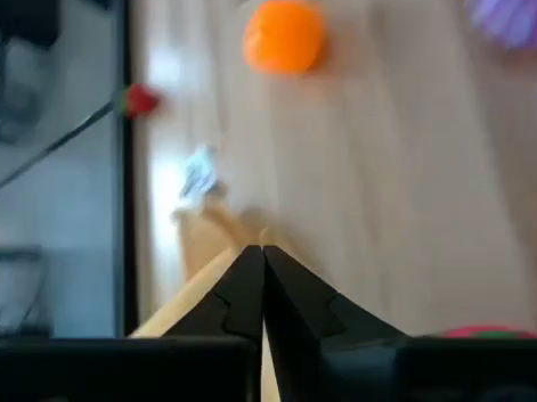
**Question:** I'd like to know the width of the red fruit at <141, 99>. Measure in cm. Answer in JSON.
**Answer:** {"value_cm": 3.6}

